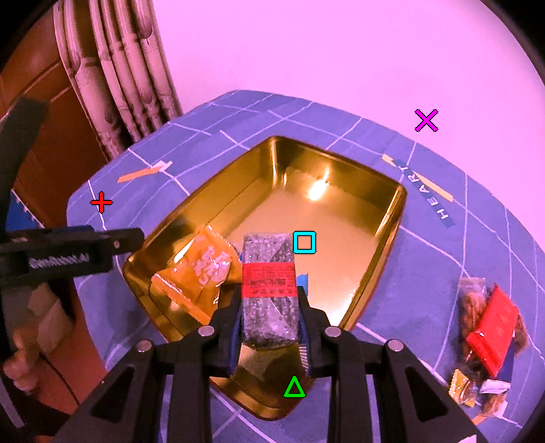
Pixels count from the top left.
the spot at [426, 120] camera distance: 0.269m
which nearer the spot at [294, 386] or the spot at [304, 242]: the spot at [294, 386]
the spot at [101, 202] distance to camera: 0.288m
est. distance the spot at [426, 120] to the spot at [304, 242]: 0.353m
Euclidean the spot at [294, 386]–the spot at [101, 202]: 0.402m
